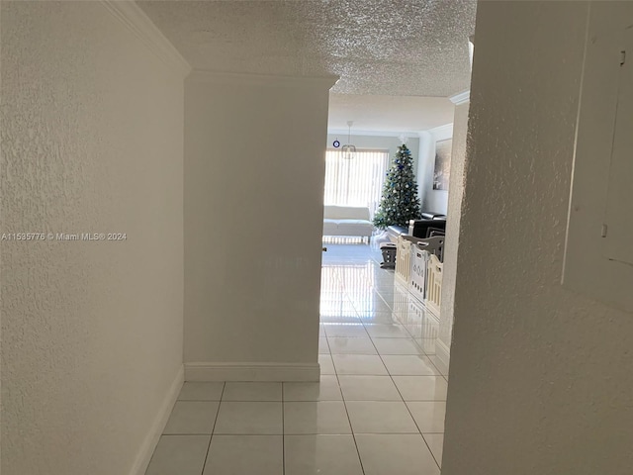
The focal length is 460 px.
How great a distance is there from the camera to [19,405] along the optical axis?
1124 millimetres

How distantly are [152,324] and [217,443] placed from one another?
74 centimetres

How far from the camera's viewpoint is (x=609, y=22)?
56cm

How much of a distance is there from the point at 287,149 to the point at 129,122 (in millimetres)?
1315

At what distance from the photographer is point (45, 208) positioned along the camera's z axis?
4.00 feet

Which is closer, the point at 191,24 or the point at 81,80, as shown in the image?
the point at 81,80

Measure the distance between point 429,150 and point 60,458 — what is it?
897 centimetres

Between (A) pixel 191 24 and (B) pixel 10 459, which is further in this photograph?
(A) pixel 191 24

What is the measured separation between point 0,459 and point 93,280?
0.62 meters

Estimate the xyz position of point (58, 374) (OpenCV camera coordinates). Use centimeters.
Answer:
(-74, 39, 132)

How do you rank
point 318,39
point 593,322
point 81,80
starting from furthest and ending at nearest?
1. point 318,39
2. point 81,80
3. point 593,322

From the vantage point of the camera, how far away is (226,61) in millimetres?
2654

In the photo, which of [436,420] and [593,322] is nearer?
[593,322]

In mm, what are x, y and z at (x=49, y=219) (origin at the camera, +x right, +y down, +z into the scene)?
(-726, -50, 1248)

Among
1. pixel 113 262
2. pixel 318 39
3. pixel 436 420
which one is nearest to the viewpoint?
pixel 113 262

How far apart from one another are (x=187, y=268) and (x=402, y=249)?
3.69 meters

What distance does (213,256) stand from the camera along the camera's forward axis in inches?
122

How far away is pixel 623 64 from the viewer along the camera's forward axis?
1.76ft

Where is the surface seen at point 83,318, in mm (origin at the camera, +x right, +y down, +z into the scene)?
(-749, 259, 1475)

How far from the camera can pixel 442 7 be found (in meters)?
1.76

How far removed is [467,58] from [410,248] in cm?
348

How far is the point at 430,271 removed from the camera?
4922mm

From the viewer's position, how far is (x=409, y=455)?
2426mm
